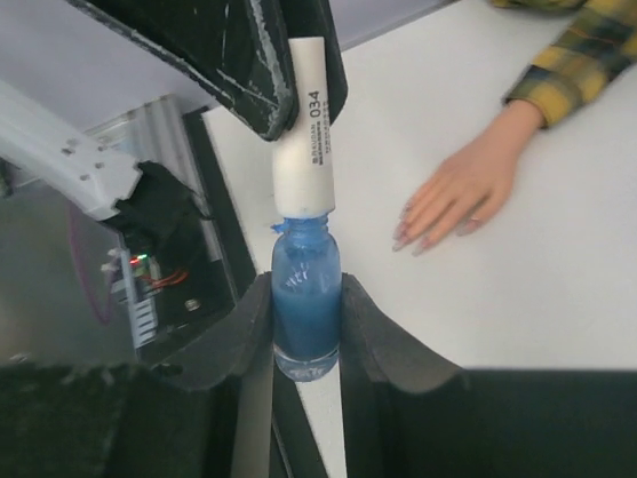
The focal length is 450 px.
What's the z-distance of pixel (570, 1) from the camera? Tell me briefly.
Relative to the camera, pixel (570, 1) sits at a depth of 0.613 meters.

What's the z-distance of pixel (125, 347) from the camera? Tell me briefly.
Relative to the camera, pixel (125, 347) sits at a depth of 0.530 meters.

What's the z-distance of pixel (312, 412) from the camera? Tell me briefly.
Relative to the camera, pixel (312, 412) sits at a depth of 0.451 meters.

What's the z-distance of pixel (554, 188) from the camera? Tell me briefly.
Relative to the camera, pixel (554, 188) sits at a depth of 0.516 meters.

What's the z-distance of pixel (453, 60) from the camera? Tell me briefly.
Relative to the camera, pixel (453, 60) sits at a depth of 0.651 meters.

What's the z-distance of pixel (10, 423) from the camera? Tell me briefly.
Relative to the camera, pixel (10, 423) sits at a depth of 0.031 meters.

